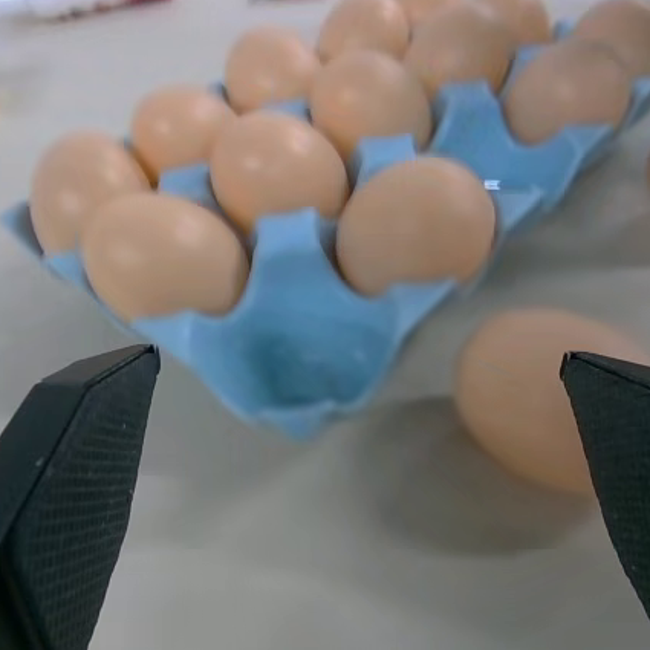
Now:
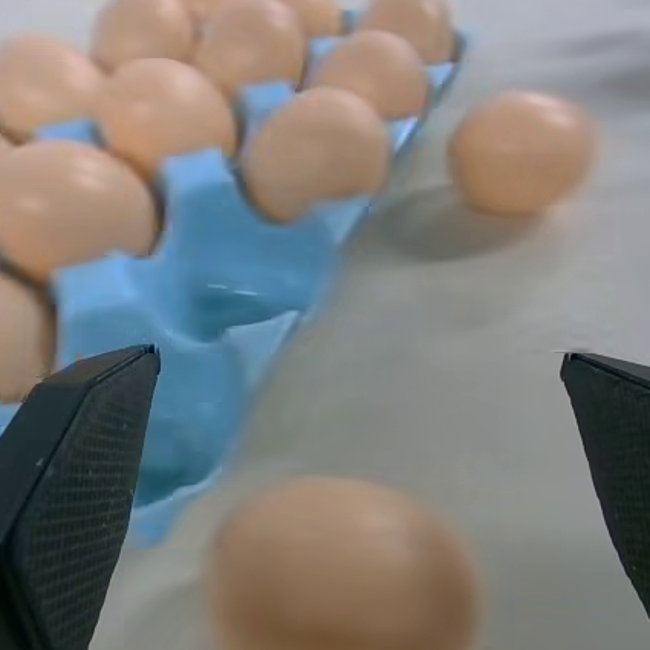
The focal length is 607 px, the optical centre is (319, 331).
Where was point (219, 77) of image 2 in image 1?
[423, 74]
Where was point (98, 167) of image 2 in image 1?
[320, 134]
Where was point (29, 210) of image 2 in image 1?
[260, 162]
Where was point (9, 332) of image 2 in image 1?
[228, 264]
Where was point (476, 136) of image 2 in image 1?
out of view
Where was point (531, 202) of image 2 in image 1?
out of view
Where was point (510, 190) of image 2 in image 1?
out of view
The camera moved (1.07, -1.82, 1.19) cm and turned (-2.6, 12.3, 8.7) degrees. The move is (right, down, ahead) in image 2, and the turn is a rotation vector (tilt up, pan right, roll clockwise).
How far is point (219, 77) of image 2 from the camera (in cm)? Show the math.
In image 1: (423, 74)
Lens distortion: small
With the camera's turn undone = (423, 74) rotated by (2.6, -12.3, -8.7) degrees = (250, 40)
Disparity in y = 40 - 77 = -37 px
Pixels from centre = 40 - 331 = -291 px
Depth = (focal length × move down - pixels from centre × move ahead) / disparity = (607 × (-1.82) - (-291) × 1.19) / (-37) = (-1104.74 - (-346.29)) / (-37) = -758.45 / (-37) = 20.5 cm
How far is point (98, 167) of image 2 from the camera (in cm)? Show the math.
In image 1: (320, 134)
Lens distortion: small
With the camera's turn undone = (320, 134) rotated by (2.6, -12.3, -8.7) degrees = (153, 109)
Disparity in y = 109 - 167 = -58 px
Pixels from centre = 109 - 331 = -222 px
Depth = (focal length × move down - pixels from centre × move ahead) / disparity = (607 × (-1.82) - (-222) × 1.19) / (-58) = (-1104.74 - (-264.18)) / (-58) = -840.56 / (-58) = 14.5 cm
